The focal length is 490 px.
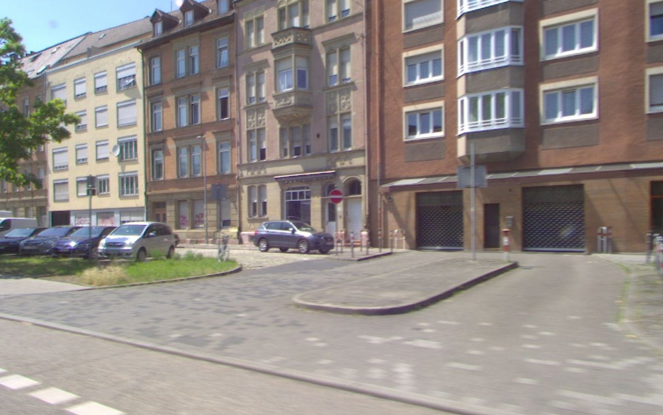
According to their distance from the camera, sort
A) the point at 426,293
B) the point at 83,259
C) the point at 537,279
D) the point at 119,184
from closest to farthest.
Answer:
the point at 426,293, the point at 537,279, the point at 83,259, the point at 119,184

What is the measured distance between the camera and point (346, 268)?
55.2 ft

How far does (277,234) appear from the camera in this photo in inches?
996

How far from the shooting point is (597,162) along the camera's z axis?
21185 millimetres

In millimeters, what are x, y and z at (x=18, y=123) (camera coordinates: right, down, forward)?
(-10923, -2813, 16588)

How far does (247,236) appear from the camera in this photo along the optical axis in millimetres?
32207

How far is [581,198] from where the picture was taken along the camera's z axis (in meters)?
21.9

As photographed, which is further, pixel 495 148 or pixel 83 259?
pixel 495 148

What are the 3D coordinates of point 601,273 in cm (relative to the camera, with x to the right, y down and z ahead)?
(754, 181, 1427)

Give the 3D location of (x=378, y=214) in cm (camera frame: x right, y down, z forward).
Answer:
(247, 36, 2668)

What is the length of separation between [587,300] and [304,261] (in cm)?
1199

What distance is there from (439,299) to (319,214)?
19.4 meters

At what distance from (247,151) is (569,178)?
19.5 metres

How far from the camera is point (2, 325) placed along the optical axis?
25.1 ft

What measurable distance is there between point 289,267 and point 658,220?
18.3 m

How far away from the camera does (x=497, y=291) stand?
11.2 m

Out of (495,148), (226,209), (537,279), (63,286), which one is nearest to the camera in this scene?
(63,286)

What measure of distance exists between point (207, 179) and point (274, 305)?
1040 inches

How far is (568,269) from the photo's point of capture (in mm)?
15455

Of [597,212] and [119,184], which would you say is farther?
[119,184]

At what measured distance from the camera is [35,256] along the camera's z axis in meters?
20.8

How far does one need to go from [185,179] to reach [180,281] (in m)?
23.4

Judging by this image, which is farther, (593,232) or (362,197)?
(362,197)
